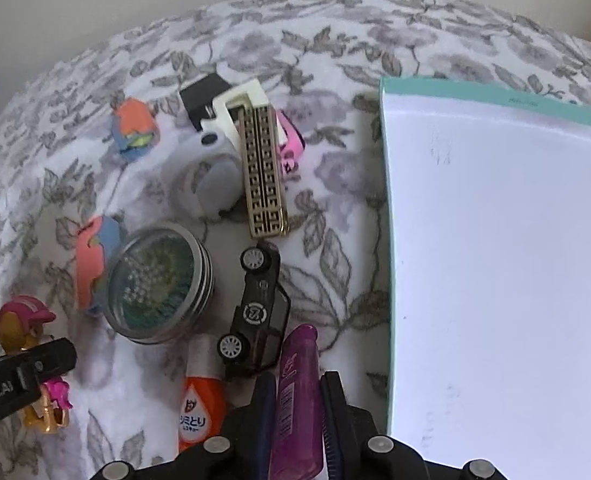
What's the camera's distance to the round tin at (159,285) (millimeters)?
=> 168 mm
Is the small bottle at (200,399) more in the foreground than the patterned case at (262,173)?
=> Yes
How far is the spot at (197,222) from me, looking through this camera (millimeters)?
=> 217 mm
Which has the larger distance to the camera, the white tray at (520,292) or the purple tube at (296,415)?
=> The white tray
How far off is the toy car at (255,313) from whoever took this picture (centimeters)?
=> 15.0 cm
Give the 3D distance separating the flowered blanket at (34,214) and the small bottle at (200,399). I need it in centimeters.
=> 28.7 cm
